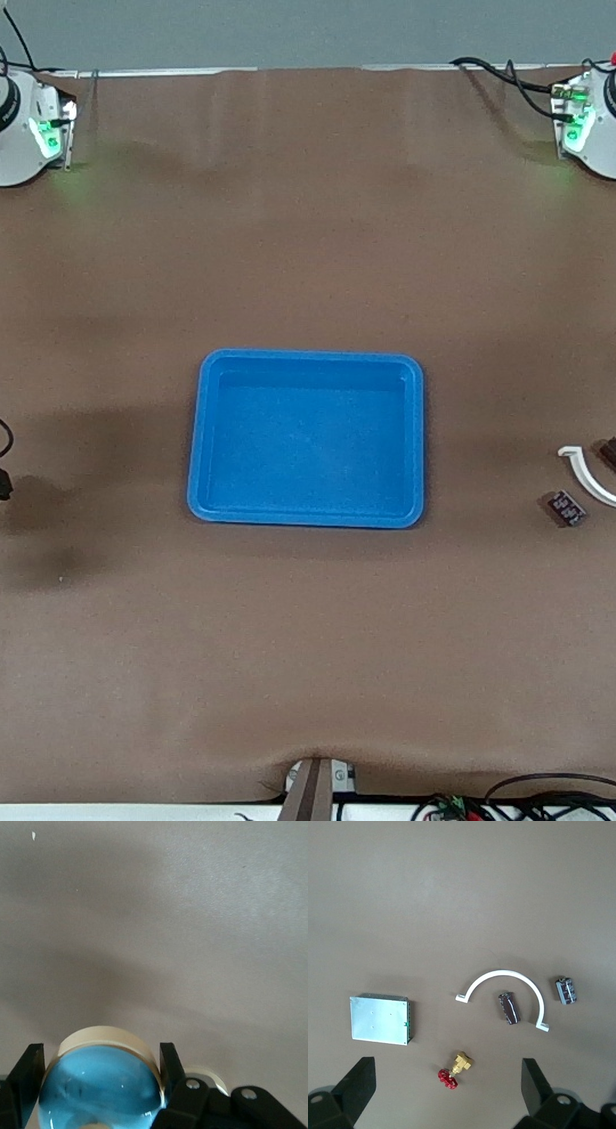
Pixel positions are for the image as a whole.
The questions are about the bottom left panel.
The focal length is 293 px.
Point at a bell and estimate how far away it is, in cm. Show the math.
Position in the image: (101, 1084)
Opposite edges: (44, 1077), (160, 1077)
Apparent size = 160 - 44 = 116 px
Physical size ≈ 5.2 cm
Depth = focal length · physical size / apparent size = 293 · 5.2 / 116 = 13.1 cm
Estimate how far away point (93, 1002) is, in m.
0.222
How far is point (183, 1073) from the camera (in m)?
0.123
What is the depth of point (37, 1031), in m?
0.232
